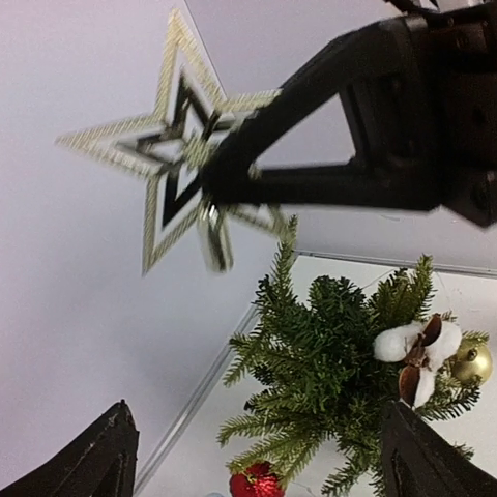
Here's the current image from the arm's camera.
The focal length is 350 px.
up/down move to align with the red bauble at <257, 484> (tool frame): 24.0 centimeters down
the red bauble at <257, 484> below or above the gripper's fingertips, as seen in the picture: below
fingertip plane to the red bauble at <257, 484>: 9.6 centimeters
